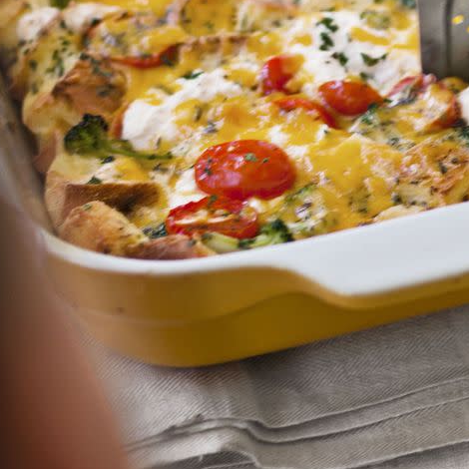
Going straight from pixel (4, 452) to the roasted cherry tomato at (243, 172) covers 32.4 cm.
The range from the camera to the roasted cherry tomato at (243, 172) is 76.3 cm.
Relative to the camera, pixel (82, 423) sits at a depth of 46.3 cm.
Of the pair pixel (4, 452) and pixel (423, 180), the one farther out is pixel (423, 180).
The camera sees pixel (333, 124) at a depth of 79.8 cm.
Pixel (423, 180) and pixel (333, 124) sit about 5.4 cm from each other.
